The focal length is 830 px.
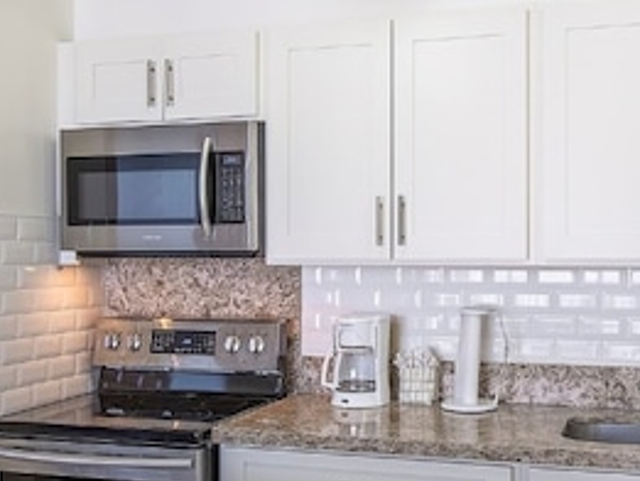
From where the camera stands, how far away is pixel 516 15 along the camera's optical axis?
2278 mm

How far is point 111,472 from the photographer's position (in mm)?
2276

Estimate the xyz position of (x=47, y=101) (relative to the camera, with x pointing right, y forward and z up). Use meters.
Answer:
(-0.88, 2.88, 0.45)

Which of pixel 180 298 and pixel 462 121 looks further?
pixel 180 298

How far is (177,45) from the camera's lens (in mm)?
2672

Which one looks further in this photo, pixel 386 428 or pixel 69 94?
pixel 69 94

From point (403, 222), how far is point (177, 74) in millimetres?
864

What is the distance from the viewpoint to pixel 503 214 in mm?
2265

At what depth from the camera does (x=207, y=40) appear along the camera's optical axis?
104 inches

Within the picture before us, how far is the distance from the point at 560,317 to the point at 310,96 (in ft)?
3.31

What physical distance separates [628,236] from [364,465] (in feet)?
3.03

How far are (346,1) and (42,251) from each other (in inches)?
50.4

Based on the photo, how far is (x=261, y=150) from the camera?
255 cm

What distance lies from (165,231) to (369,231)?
65 centimetres

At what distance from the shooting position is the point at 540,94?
2248 millimetres

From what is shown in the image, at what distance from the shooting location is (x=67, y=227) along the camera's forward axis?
2.77 m

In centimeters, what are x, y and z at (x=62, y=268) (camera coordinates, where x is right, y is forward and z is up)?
(-86, 294, -10)

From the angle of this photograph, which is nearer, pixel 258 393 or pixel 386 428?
pixel 386 428

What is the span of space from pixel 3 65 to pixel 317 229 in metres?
1.10

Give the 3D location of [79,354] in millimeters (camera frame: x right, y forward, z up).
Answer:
(-823, 2982, -403)

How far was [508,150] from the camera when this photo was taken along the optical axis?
2.26m
